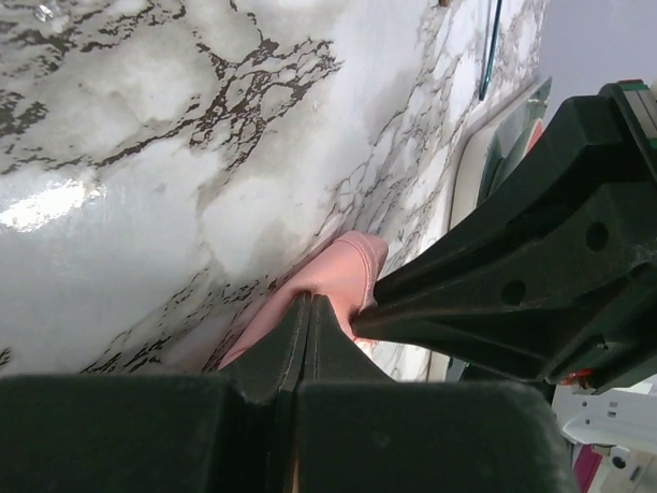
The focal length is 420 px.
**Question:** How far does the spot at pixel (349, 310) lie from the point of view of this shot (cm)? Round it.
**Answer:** Maybe 17 cm.

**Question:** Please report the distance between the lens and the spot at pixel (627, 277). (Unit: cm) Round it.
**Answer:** It's about 10 cm away.

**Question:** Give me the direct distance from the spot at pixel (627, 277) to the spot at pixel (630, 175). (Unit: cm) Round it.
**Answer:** Somewhere around 3 cm.

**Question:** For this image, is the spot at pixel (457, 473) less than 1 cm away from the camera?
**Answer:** Nope.

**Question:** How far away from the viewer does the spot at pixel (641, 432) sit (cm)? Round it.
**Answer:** About 39 cm from the camera.

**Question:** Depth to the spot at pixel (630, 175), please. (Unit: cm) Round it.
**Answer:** Approximately 11 cm.

